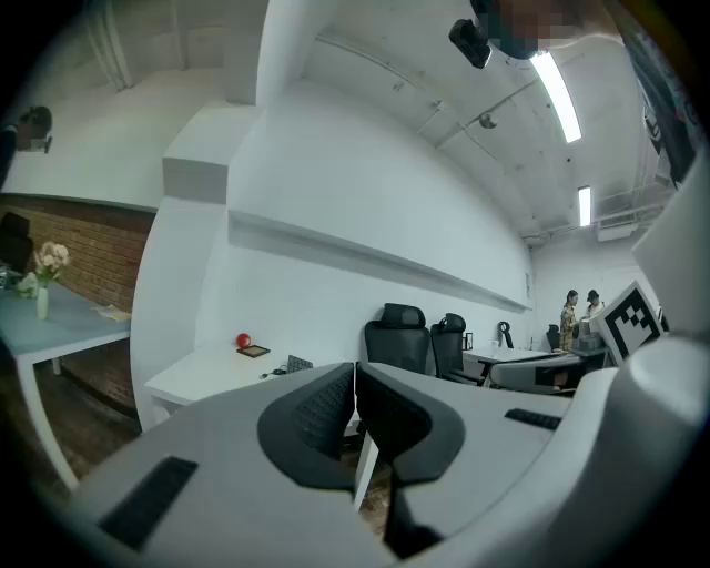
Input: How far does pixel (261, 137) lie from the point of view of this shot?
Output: 83.5 cm.
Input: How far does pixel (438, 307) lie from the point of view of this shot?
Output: 157.4 cm.
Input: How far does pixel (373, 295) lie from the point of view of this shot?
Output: 127.4 cm.
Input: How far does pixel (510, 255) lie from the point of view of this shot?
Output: 226.1 cm.
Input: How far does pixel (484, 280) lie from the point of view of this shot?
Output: 172.3 cm.
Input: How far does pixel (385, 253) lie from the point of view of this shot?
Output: 118.9 cm.
